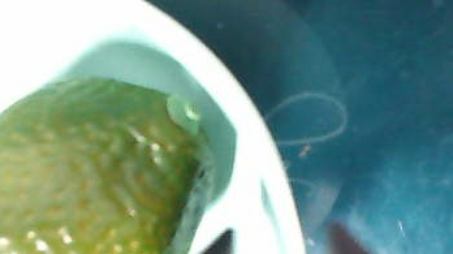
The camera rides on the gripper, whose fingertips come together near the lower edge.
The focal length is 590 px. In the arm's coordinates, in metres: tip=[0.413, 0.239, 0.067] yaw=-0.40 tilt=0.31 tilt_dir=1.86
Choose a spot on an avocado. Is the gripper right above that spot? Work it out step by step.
Avocado: pixel (35, 236)
Where the gripper would land: (284, 243)
Offset right in the image ≈ -0.037 m
Offset up in the image ≈ 0.010 m
Image right, in the arm's axes = (cos(yaw), sin(yaw)) = (cos(-0.40), sin(-0.40)) = (0.921, -0.389)
Image up, in the arm's axes = (-sin(yaw), cos(yaw)) = (0.389, 0.921)
Move = offset right × image right + offset up × image up = -0.037 × (0.921, -0.389) + 0.010 × (0.389, 0.921) = (-0.030, 0.024) m
Goal = tip + move = (0.413, 0.239) + (-0.030, 0.024) = (0.383, 0.263) m
Distance to move = √((-0.030)² + 0.024²) = 0.038 m
Lined up (within 0.02 m)? 0.038 ≥ 0.02, so no
